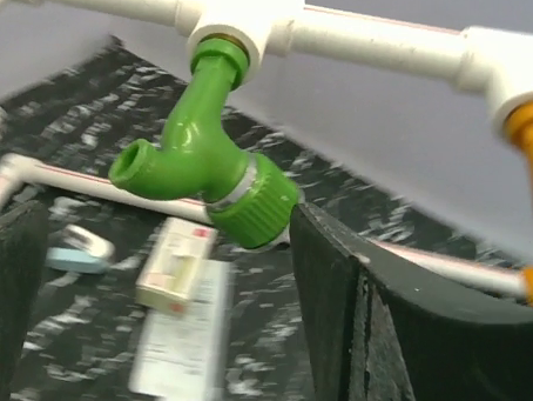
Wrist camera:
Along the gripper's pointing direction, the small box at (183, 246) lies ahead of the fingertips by 209 millimetres.
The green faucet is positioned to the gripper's right.
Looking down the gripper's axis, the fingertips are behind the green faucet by 40 millimetres.
